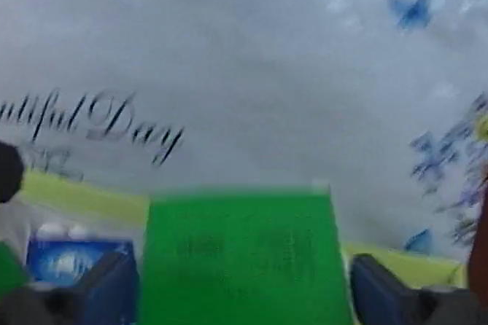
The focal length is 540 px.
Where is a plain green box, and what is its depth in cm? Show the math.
Pixel: (242, 284)
Edge pixels: (140, 289), (346, 284)
Size in pixels = sqrt((346 - 140)^2 + (289 - 284)^2) = 206 px
Physical size: about 5.0 cm
Depth = focal length * physical size / size in pixels = 540 * 5.0 / 206 = 13.1 cm
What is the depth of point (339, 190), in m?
0.265
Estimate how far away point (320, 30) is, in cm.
24.6
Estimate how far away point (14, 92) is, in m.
0.301
